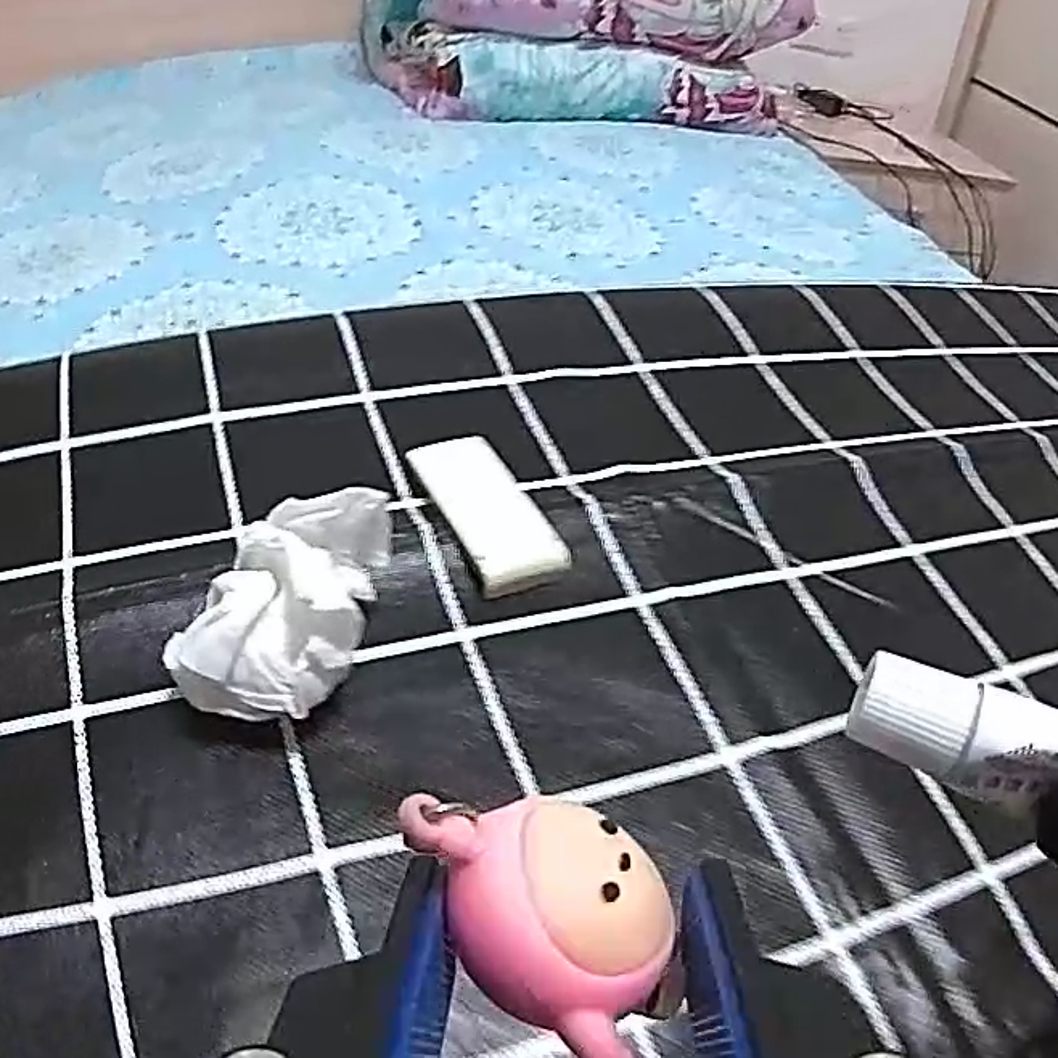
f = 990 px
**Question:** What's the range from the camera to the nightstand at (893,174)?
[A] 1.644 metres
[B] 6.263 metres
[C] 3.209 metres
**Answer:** [A]

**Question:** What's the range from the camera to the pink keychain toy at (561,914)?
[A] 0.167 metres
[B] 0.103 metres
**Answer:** [B]

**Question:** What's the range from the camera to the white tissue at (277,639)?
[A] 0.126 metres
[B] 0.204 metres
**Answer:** [B]

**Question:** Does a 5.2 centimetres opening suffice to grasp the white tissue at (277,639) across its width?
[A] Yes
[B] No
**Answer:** [A]

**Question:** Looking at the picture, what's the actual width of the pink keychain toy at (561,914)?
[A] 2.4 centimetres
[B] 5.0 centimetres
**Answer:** [A]

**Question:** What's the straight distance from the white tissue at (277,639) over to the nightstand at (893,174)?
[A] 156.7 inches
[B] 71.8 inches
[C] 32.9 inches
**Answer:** [B]

